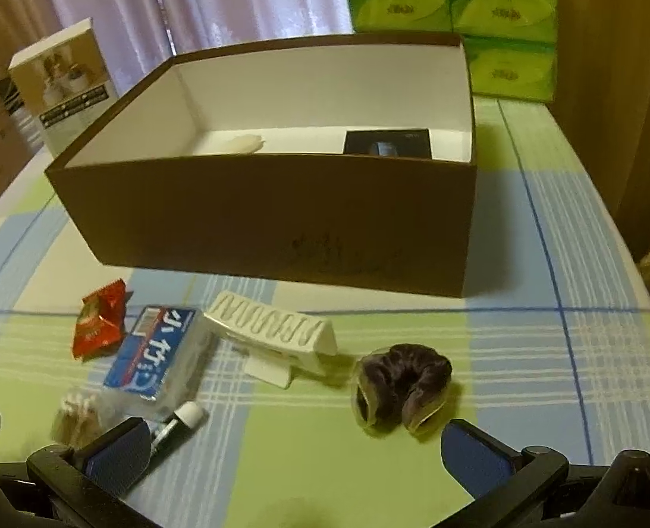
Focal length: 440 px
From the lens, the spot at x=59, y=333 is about 14 in away.
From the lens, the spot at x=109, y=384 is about 11 in away.
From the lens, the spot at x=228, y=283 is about 14 in away.
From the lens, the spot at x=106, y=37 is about 52 in away.
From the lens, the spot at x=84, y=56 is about 20 in away.
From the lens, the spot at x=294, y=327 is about 11 in away.
